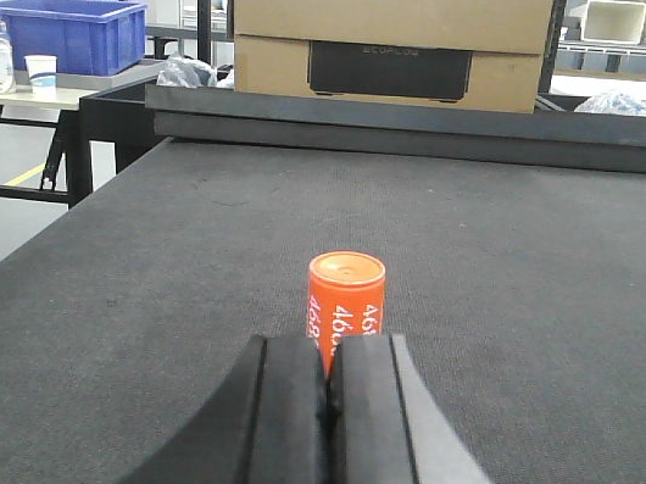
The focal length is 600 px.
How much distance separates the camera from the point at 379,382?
9.5 centimetres

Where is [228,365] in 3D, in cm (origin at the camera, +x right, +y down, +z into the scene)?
(-6.1, 7.9, 39.5)

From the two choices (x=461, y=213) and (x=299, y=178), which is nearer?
(x=461, y=213)

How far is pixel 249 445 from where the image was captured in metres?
0.081

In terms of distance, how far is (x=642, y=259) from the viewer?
0.603m

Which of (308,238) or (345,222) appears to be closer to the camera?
(308,238)

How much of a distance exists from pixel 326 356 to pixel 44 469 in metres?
0.157

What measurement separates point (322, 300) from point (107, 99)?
1.104 meters

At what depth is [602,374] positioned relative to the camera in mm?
412

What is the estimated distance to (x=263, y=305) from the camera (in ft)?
1.540

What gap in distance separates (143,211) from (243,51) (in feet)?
1.192

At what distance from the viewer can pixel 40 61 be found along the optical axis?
134.0 cm

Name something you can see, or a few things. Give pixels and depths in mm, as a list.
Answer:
- orange can (347,305): 339 mm
- pale side table (18,95): 1322 mm
- blue crate (62,32): 1394 mm

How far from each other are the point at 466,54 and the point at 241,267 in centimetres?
53.9

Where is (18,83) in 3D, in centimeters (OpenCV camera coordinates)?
(-72.5, -37.8, 142.3)

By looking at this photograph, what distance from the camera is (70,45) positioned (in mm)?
1404

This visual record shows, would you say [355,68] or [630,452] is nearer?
[630,452]

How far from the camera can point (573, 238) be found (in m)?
0.645
